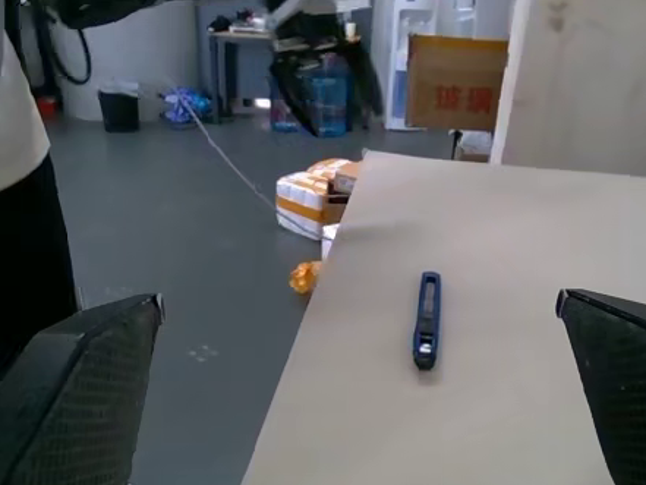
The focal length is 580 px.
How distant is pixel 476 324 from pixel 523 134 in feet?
2.78

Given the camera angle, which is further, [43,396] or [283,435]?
[283,435]

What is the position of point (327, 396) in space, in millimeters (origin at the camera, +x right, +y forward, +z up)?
(3, 336, -90)

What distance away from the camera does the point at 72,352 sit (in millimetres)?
73

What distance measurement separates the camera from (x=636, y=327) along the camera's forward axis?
7.9 cm

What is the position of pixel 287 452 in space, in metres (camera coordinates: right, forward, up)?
(-0.018, 0.291, -0.107)

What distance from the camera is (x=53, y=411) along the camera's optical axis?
6.4 cm

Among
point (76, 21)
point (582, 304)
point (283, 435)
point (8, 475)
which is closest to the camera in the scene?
point (8, 475)

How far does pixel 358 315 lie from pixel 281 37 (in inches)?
9.40

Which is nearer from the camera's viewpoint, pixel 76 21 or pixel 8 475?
pixel 8 475

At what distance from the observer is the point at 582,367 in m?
0.10

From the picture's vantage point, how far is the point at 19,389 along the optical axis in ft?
0.22

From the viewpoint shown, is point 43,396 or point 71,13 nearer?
point 43,396

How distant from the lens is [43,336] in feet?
0.27

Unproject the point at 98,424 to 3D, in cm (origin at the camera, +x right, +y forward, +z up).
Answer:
(-2.9, 7.5, -2.4)

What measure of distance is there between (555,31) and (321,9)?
0.76 m

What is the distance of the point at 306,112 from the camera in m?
0.52

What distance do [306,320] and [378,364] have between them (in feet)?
0.24

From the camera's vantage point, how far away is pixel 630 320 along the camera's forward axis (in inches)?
3.22

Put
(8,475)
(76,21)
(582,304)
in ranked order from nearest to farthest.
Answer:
(8,475) → (582,304) → (76,21)

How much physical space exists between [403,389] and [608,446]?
261 millimetres

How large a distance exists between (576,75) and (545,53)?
2.95 inches

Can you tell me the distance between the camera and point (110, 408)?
79 millimetres
